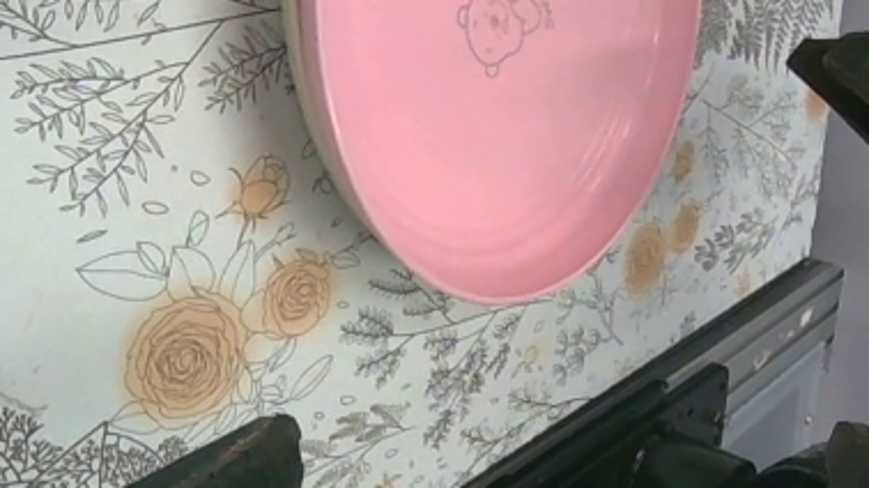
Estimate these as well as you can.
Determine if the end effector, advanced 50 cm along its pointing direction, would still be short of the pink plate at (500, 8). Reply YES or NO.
NO
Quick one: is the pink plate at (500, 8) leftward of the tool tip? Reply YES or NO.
YES
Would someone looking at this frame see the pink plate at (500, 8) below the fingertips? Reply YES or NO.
NO
